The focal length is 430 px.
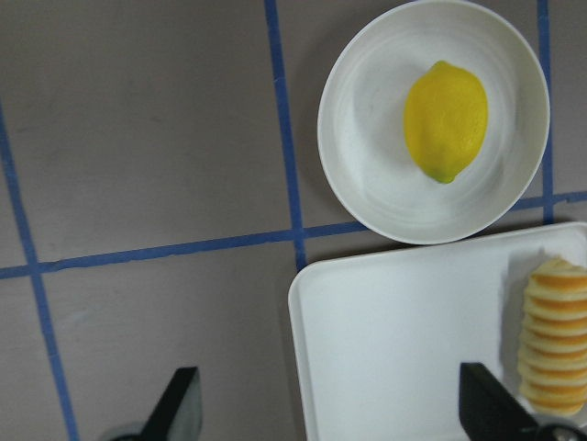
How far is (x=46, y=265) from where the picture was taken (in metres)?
0.38

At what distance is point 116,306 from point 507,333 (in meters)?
0.38

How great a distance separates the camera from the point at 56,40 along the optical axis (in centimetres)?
34.7

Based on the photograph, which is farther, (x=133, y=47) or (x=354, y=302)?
(x=354, y=302)

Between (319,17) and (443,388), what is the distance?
1.209 ft

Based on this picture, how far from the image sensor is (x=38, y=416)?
0.41m

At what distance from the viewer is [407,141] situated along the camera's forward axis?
351mm

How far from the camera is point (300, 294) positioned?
0.40 metres

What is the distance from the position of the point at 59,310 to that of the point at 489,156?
16.35 inches

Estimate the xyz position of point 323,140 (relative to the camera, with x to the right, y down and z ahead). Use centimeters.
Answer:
(2.3, -6.6, 35.2)

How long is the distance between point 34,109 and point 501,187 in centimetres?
40.8

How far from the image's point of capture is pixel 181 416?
0.398 ft

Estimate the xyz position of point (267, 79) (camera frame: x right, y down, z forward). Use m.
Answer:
(-0.024, -0.120, 0.364)

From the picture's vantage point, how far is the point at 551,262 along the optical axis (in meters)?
0.40

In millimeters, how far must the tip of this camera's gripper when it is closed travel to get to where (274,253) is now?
237

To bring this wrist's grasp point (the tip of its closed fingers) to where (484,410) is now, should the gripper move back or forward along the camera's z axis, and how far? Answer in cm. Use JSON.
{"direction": "back", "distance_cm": 3.4}

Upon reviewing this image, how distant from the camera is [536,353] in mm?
389

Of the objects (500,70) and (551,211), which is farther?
(551,211)

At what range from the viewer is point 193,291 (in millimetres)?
395

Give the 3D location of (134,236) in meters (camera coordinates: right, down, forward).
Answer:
(-0.144, 0.014, 0.382)

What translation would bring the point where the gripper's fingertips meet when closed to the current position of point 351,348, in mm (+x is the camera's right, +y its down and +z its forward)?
(43, 67, 254)

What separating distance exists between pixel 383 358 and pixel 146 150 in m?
0.29

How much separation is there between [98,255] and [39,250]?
5.1cm

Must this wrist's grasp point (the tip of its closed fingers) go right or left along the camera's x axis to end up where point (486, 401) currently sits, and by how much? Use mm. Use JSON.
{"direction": "right", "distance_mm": 44}
